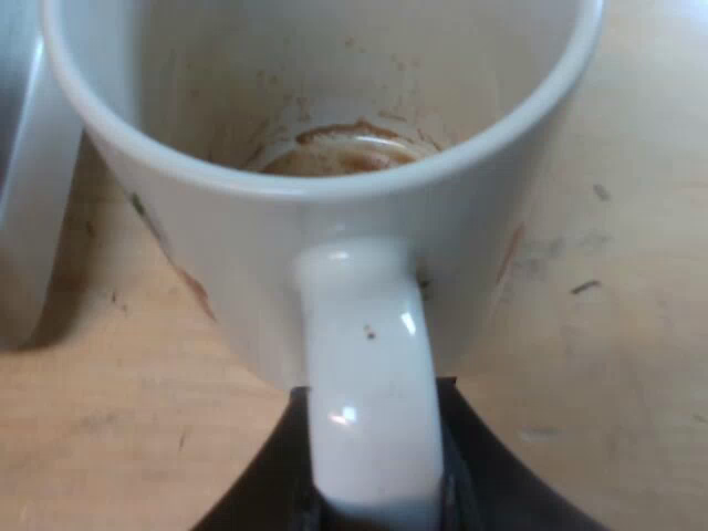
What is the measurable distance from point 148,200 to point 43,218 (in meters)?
0.124

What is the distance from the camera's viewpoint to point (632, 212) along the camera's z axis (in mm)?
240

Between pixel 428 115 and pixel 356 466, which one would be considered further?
pixel 428 115

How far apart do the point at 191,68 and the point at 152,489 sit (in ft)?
0.442

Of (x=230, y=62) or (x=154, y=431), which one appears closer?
(x=230, y=62)

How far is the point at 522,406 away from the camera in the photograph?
219 mm

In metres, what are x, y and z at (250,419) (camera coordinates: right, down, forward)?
(-0.037, 0.046, 0.218)

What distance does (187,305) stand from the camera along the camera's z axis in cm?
23.1

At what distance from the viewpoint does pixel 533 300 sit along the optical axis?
23.0cm

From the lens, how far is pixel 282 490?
0.075 m

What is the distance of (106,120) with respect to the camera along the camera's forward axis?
88mm

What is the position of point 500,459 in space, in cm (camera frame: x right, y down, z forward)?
(1.7, 2.2, 8.3)

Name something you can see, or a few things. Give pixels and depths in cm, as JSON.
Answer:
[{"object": "mug", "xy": [333, 221], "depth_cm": 8.6}]

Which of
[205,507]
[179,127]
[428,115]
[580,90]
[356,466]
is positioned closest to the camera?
[356,466]

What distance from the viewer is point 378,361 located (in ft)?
0.270

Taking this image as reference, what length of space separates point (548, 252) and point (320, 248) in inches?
6.39

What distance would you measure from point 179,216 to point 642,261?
7.31 inches

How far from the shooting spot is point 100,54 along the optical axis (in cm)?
10.7
